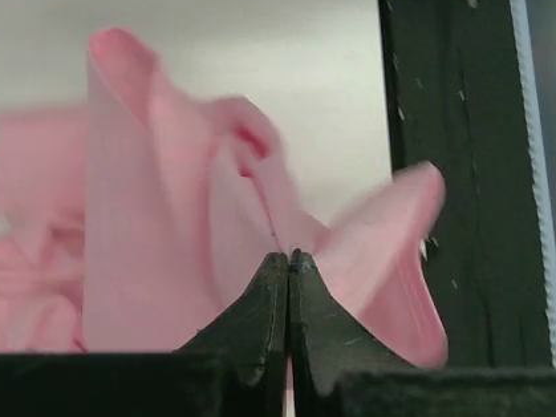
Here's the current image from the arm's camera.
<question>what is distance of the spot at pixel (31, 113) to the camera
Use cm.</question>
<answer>45.5 cm.</answer>
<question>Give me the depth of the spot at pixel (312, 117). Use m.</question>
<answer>0.463 m.</answer>
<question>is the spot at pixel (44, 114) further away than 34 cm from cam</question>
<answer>Yes.</answer>
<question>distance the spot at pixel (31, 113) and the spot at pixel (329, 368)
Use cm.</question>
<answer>45.7 cm.</answer>
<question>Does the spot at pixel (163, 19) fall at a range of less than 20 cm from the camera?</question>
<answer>No.</answer>
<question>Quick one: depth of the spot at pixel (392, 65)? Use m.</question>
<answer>0.468 m.</answer>
